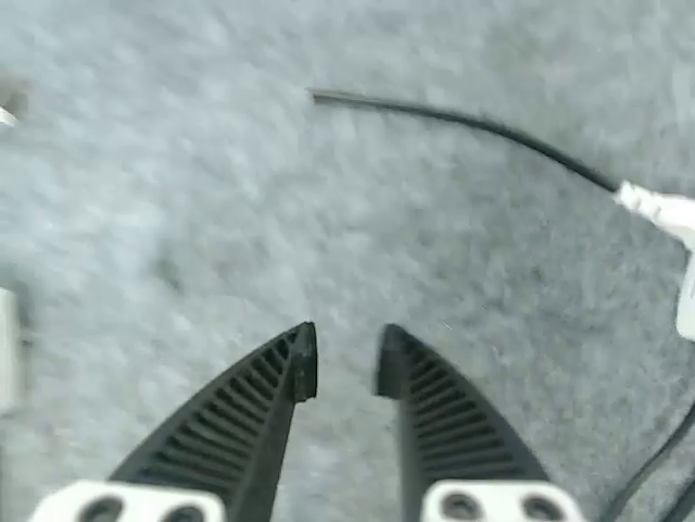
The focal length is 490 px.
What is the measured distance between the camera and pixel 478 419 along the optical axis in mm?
95

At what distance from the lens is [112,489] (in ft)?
0.24

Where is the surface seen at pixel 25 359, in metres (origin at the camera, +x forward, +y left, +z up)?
(0.211, 0.135, -0.044)

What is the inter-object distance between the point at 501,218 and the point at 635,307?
6.3 centimetres

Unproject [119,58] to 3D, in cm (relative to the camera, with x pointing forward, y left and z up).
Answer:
(21.4, 9.6, 8.6)

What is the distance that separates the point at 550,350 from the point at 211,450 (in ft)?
0.50

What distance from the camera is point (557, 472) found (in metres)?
0.19

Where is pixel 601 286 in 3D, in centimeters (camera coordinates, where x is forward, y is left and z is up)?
(19.7, -10.3, -1.2)

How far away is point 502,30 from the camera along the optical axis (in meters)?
0.20

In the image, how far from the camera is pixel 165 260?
0.681 ft

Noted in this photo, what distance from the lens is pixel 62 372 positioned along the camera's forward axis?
0.21 metres

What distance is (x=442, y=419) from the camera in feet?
0.31

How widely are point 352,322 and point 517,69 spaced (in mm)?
124

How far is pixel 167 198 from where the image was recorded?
8.24 inches

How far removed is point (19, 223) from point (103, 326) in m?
0.06

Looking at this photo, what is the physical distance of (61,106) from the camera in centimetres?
21.5

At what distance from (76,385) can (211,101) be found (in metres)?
0.13

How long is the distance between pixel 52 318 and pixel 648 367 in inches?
9.62
